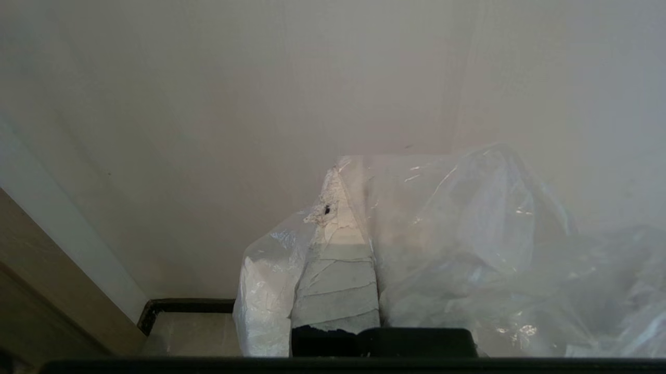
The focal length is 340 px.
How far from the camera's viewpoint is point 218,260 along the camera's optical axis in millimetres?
706

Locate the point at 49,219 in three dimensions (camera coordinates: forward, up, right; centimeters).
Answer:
(56.8, -5.3, -48.0)

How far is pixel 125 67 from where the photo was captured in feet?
1.452

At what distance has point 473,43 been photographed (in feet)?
1.329

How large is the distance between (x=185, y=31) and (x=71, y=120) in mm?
246

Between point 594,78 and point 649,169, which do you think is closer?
point 594,78

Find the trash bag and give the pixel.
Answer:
(468, 244)

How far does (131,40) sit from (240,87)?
14.1 centimetres

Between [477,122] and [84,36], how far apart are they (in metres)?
0.527

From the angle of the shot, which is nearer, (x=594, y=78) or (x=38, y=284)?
(x=594, y=78)

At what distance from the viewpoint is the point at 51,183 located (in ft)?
1.879

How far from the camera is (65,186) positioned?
1.926 ft

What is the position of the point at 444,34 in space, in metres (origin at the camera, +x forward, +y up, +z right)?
(0.399, 0.184, 0.133)

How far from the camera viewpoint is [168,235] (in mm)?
659

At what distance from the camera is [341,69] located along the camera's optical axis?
0.431m

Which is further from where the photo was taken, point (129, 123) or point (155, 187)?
point (155, 187)

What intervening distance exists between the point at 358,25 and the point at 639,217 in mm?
591

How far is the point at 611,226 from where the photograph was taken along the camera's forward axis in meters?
0.594
